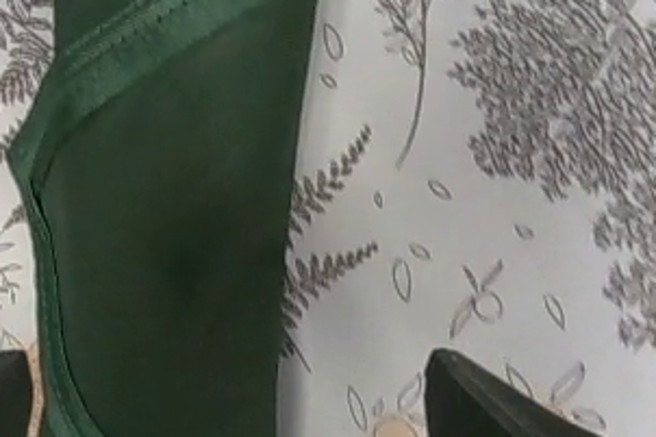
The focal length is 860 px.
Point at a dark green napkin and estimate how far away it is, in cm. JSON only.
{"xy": [153, 157], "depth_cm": 19.0}
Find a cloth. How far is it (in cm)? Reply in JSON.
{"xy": [611, 140], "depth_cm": 18.4}
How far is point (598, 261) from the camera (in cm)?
18.9
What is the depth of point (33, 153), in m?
0.218
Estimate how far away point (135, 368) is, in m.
0.200
